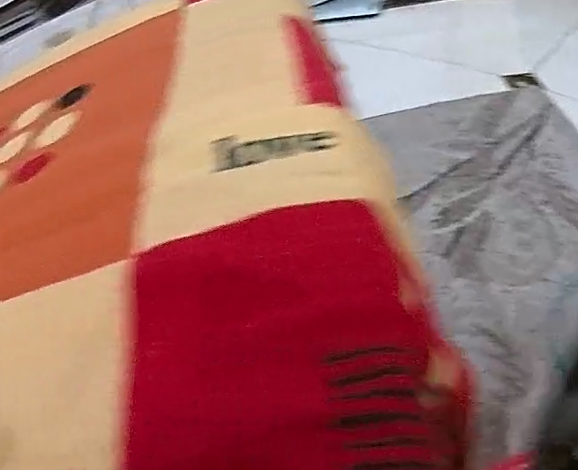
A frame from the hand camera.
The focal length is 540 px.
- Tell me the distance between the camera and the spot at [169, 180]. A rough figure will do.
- 26 cm
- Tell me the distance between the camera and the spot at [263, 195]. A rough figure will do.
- 23 cm
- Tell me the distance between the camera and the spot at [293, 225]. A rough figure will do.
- 22 cm
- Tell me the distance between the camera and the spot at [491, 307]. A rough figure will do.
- 75 cm
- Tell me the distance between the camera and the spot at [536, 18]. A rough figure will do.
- 137 cm
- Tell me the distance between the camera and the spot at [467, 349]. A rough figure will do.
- 71 cm
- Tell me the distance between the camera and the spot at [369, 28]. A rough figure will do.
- 151 cm
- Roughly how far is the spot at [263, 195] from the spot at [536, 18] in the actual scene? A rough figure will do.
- 148 cm
